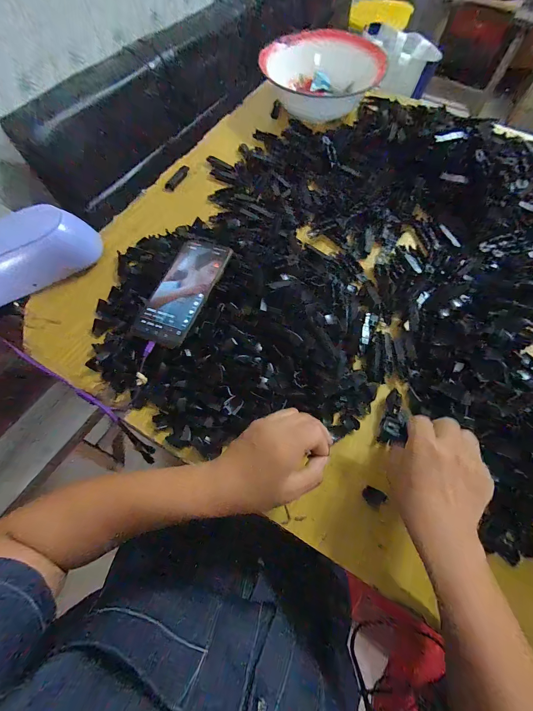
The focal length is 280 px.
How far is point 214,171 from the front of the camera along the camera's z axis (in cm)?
53.1

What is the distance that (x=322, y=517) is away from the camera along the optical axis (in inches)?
12.26

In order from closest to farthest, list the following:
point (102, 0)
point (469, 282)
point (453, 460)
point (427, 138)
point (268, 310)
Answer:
point (453, 460), point (268, 310), point (469, 282), point (427, 138), point (102, 0)

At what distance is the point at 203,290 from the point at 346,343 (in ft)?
0.661

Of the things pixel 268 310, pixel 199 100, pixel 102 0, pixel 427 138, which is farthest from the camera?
pixel 199 100

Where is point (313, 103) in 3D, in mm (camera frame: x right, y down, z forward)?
(102, -546, 612)

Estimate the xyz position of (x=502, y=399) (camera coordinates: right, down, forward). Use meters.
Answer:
(0.280, 0.052, 0.335)

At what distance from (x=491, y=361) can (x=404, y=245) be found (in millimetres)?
222

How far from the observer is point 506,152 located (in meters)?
0.441

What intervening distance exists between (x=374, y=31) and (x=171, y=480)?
1.844 meters

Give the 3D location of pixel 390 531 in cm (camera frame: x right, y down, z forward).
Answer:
(13.1, 18.5, 29.6)

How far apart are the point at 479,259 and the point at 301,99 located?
1.690 ft

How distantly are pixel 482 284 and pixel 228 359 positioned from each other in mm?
377

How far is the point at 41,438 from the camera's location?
640 millimetres

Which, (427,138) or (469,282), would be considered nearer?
(469,282)

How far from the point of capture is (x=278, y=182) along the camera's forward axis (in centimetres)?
50.7

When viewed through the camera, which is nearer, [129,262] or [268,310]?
[268,310]

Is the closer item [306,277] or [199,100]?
[306,277]

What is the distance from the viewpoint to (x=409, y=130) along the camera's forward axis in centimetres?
48.3

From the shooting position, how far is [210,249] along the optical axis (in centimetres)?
40.8

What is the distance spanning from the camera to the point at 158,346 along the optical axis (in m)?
0.353

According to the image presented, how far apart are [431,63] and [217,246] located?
149.8cm

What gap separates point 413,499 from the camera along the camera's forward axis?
9.77 inches
